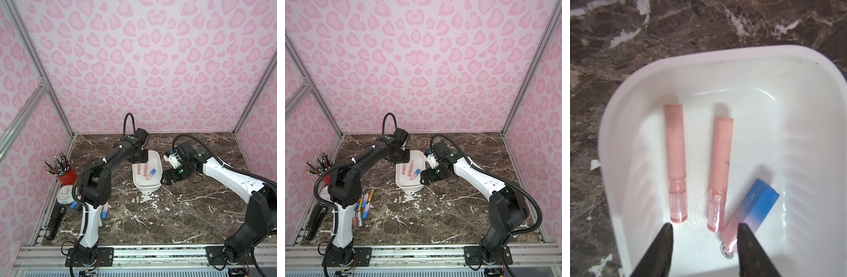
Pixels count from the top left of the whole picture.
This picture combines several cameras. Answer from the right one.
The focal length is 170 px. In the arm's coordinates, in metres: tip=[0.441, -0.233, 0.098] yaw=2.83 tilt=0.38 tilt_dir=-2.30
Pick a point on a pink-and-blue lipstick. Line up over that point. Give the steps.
Pink-and-blue lipstick: at (756, 205)
Going straight down, the gripper lands at: (693, 177)
Gap right in the image ≈ 0.059 m
Gap up in the image ≈ -0.022 m
Image right, in the arm's axes = (cos(yaw), sin(yaw)) = (cos(2.83), sin(2.83)) = (-0.952, 0.307)
Image up, in the arm's axes = (-sin(yaw), cos(yaw)) = (-0.307, -0.952)
Move = gap right * image right + gap up * image up = 0.059 * (-0.952, 0.307) + (-0.022) * (-0.307, -0.952) = (-0.049, 0.039) m
Goal = tip + move = (0.441, -0.233) + (-0.049, 0.039) = (0.392, -0.194) m
Length of the move = sqrt((-0.049)^2 + 0.039^2) = 0.063 m
Lined up to begin with (within 0.02 m)? 0.063 >= 0.02, so no
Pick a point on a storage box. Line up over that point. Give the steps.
Storage box: at (731, 54)
Going straight down, the gripper lands at: (693, 177)
Gap right in the image ≈ 0.018 m
Gap up in the image ≈ 0.093 m
Image right, in the arm's axes = (cos(yaw), sin(yaw)) = (cos(2.83), sin(2.83)) = (-0.952, 0.307)
Image up, in the arm's axes = (-sin(yaw), cos(yaw)) = (-0.307, -0.952)
Move = gap right * image right + gap up * image up = 0.018 * (-0.952, 0.307) + 0.093 * (-0.307, -0.952) = (-0.046, -0.083) m
Goal = tip + move = (0.441, -0.233) + (-0.046, -0.083) = (0.395, -0.316) m
Length of the move = sqrt((-0.046)^2 + (-0.083)^2) = 0.095 m
Lined up to begin with (within 0.02 m)? 0.095 >= 0.02, so no
